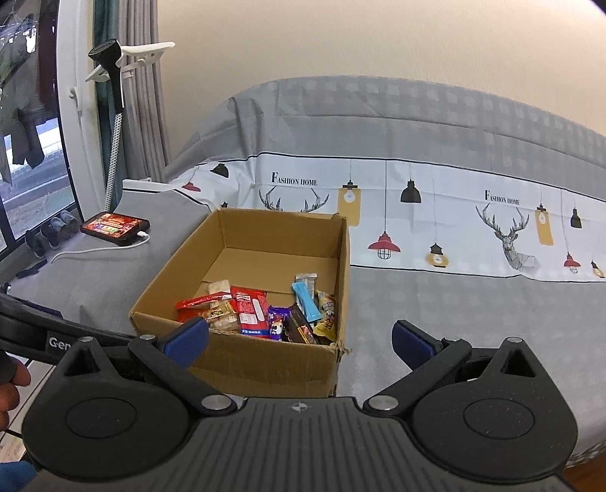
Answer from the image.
In terms of distance to the camera, between the spot at pixel (381, 340) and the spot at pixel (313, 103) the larger belongs to the spot at pixel (313, 103).
From the lens, the spot at pixel (362, 28) is about 70.8 cm away.
Between the spot at pixel (272, 302) and the spot at pixel (363, 173), the greater distance from the camera belongs to the spot at pixel (363, 173).
Depth comparison of the spot at pixel (223, 162) and the spot at pixel (484, 316): the farther is the spot at pixel (223, 162).
